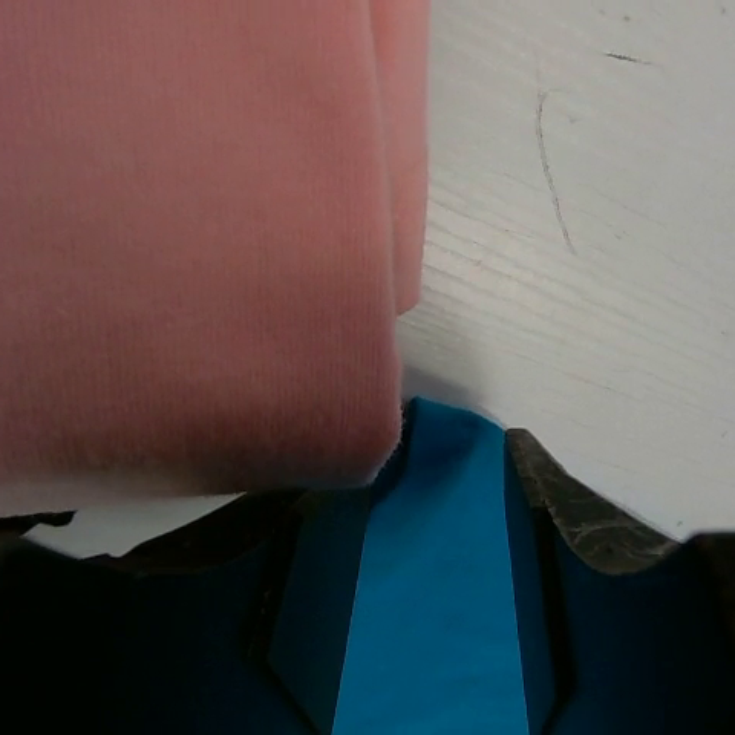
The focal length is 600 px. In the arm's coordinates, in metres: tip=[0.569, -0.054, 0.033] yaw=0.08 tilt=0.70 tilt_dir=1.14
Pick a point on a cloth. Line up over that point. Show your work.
Cloth: pixel (201, 167)
Going straight down, the gripper lands at: (426, 431)
Offset right in the picture ~ -0.047 m
Offset up in the picture ~ 0.061 m
Picture right, in the arm's axes = (cos(yaw), sin(yaw)) = (cos(0.08), sin(0.08)) = (0.997, 0.080)
Picture up, in the arm's axes = (-sin(yaw), cos(yaw)) = (-0.080, 0.997)
Move = offset right * picture right + offset up * picture up = -0.047 * (0.997, 0.080) + 0.061 * (-0.080, 0.997) = (-0.052, 0.057) m
New position = tip + move = (0.569, -0.054) + (-0.052, 0.057) = (0.517, 0.003) m
Length of the move = sqrt((-0.052)**2 + 0.057**2) = 0.077 m
Lined up before moving (within 0.02 m)? 0.077 >= 0.02, so no
